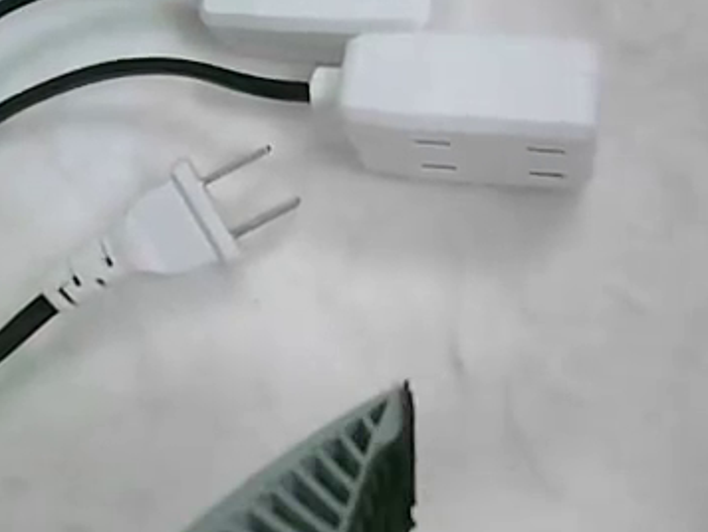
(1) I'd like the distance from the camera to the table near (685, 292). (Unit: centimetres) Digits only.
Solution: 17
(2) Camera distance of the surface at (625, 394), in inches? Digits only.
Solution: 7
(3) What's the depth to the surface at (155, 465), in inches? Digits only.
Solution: 7
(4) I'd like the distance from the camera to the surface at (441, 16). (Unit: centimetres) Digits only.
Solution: 17
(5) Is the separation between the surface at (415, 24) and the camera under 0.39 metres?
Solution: Yep
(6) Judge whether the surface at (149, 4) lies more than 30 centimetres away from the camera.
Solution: Nope
